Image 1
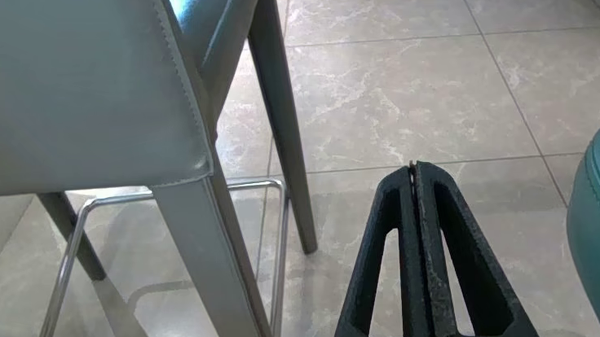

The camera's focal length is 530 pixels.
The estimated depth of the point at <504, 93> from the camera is 4.2 feet.
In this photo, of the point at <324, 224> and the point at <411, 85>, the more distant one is the point at <411, 85>.
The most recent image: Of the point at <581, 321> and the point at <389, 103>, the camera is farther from the point at <389, 103>.
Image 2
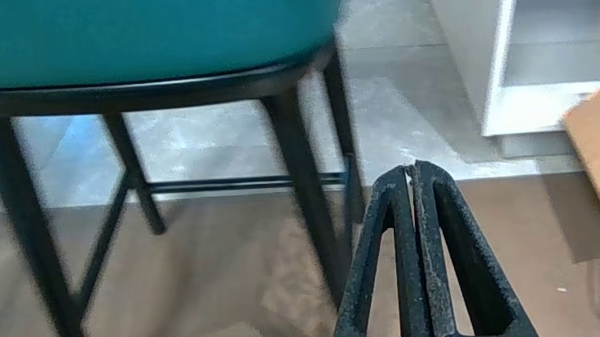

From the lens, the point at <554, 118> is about 3.3 feet away.
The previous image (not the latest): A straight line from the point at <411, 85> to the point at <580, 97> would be 1.4 feet long.
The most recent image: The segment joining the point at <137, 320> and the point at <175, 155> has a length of 1.4 feet.
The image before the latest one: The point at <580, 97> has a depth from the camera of 4.1 feet.
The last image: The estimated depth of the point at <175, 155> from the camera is 4.1 feet.
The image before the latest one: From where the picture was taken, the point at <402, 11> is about 5.6 feet away.
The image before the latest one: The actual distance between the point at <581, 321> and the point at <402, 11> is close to 4.0 feet.
